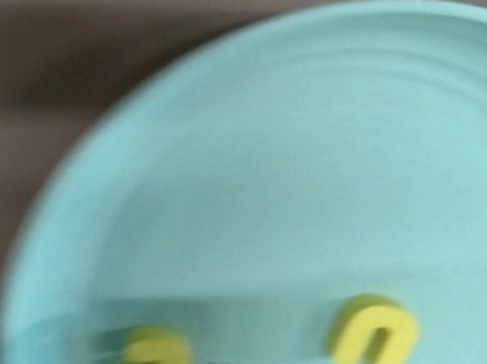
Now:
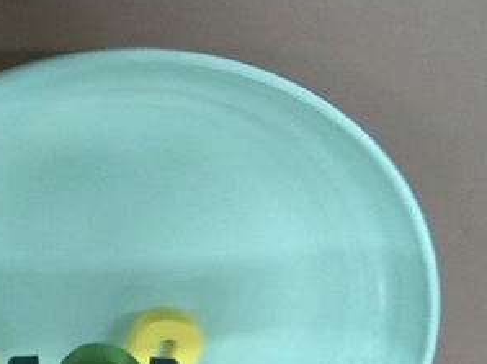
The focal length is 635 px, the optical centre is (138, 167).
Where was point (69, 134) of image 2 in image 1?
[287, 103]
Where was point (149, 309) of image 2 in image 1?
[357, 295]
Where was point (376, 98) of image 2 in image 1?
out of view
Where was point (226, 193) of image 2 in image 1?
[447, 168]
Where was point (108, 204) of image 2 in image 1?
[321, 180]
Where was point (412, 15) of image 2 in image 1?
out of view
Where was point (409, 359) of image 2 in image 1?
out of view
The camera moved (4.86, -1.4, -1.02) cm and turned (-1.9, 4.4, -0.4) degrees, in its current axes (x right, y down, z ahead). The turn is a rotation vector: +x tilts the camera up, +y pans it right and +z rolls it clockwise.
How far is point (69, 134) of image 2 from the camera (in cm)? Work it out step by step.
Match in image 1: (287, 103)
Lens distortion: small
With the camera's turn undone = (287, 103) rotated by (1.9, -4.4, 0.4) degrees = (237, 84)
Disparity in x = 237 - 69 = 168 px
Pixels from centre = 237 - 138 = 99 px
Depth = (focal length * move right - pixels from centre * move ahead) / disparity = (635 * 4.86 - 99 * (-1.02)) / 168 = (3086.1 - (-100.98)) / 168 = 3187.08 / 168 = 19.0 cm
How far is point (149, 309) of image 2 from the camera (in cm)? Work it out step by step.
Match in image 1: (357, 295)
Lens distortion: small
With the camera's turn undone = (357, 295) rotated by (1.9, -4.4, 0.4) degrees = (302, 272)
Disparity in x = 302 - 149 = 153 px
Pixels from centre = 302 - 138 = 164 px
Depth = (focal length * move right - pixels from centre * move ahead) / disparity = (635 * 4.86 - 164 * (-1.02)) / 153 = (3086.1 - (-167.28)) / 153 = 3253.38 / 153 = 21.3 cm
